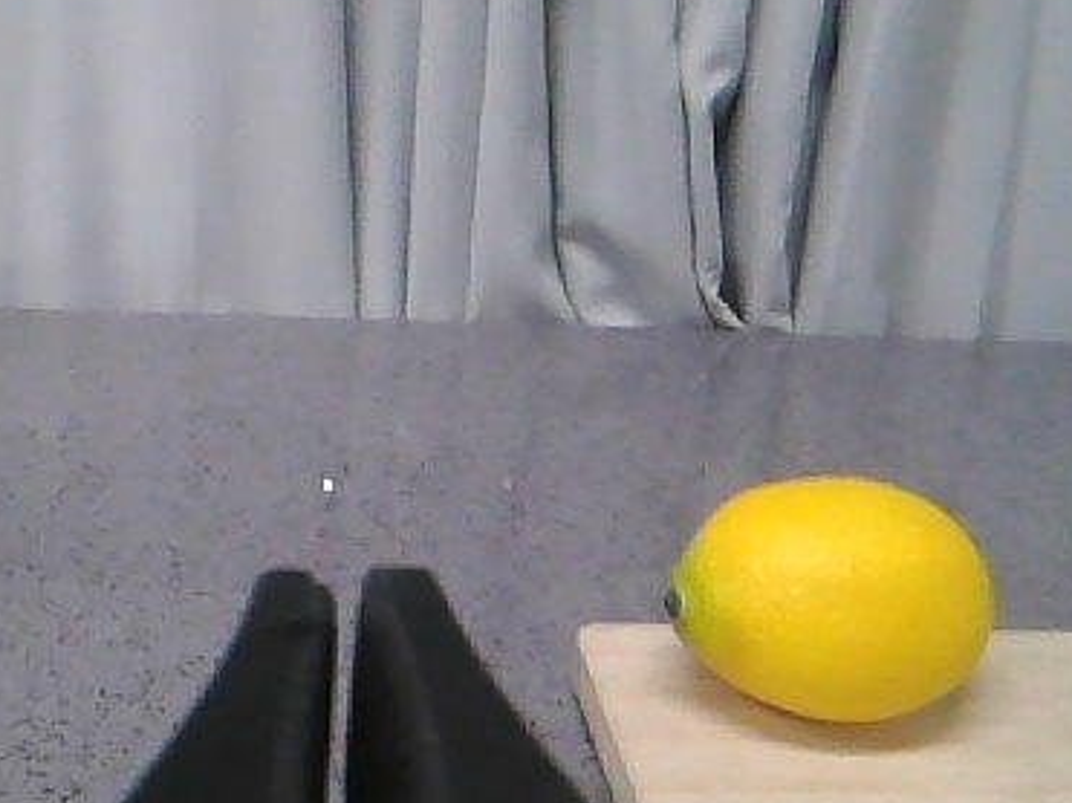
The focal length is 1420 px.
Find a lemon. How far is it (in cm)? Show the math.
Pixel: (839, 596)
Edge pixels: (795, 712), (873, 479)
Apparent size = sqrt((873 - 795)^2 + (712 - 479)^2) = 246 px
Actual size: about 6.6 cm
Distance from the camera = focal length * actual size / apparent size = 1420 * 6.6 / 246 = 38.1 cm
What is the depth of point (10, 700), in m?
0.417
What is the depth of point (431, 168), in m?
0.722
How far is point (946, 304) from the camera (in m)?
0.781
